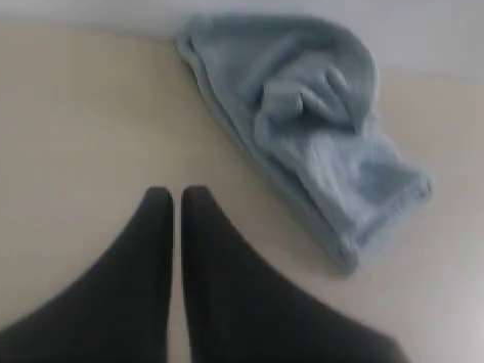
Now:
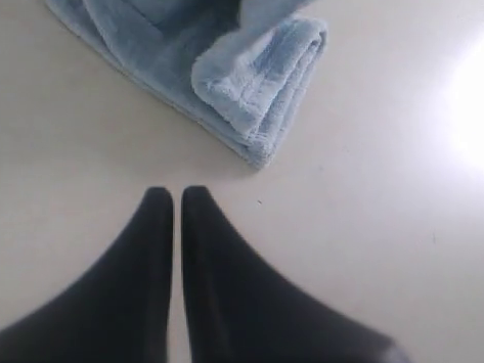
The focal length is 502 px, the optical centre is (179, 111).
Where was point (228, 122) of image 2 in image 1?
[330, 227]
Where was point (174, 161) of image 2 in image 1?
[278, 244]
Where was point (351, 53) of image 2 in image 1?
[448, 209]
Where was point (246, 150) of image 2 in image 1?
[340, 256]
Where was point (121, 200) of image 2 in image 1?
hidden
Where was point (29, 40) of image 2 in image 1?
[186, 117]
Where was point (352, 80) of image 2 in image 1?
[446, 232]
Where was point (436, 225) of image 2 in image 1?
out of view
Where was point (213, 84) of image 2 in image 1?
[325, 191]
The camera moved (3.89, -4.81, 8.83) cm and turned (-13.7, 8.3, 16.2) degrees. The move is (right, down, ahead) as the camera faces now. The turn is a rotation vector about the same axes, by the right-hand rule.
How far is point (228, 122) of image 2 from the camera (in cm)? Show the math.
Same point in image 1: (330, 227)
Lens distortion: small
Corrected for the turn = (330, 227) rotated by (13.7, -8.3, -16.2) degrees = (261, 70)
Disparity in y = 70 - 122 = -52 px
Pixels from centre = 70 - 111 = -41 px
Depth = (focal length · move down - pixels from centre · move ahead) / disparity = (502 · (-4.81) - (-41) · 8.83) / (-52) = (-2414.62 - (-362.03)) / (-52) = -2052.59 / (-52) = 39.5 cm
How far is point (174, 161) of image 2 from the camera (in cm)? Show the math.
Same point in image 1: (278, 244)
Lens distortion: small
Corrected for the turn = (278, 244) rotated by (13.7, -8.3, -16.2) degrees = (218, 100)
Disparity in y = 100 - 161 = -61 px
Pixels from centre = 100 - 111 = -11 px
Depth = (focal length · move down - pixels from centre · move ahead) / disparity = (502 · (-4.81) - (-11) · 8.83) / (-61) = (-2414.62 - (-97.13)) / (-61) = -2317.49 / (-61) = 38.0 cm
